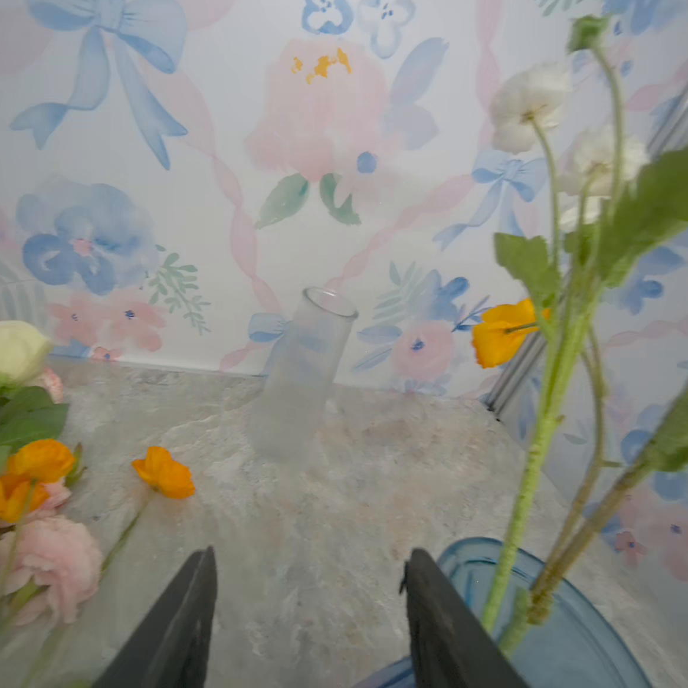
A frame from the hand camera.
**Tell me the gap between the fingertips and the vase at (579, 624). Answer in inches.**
6.8

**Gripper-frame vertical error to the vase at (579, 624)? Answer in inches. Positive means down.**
4.2

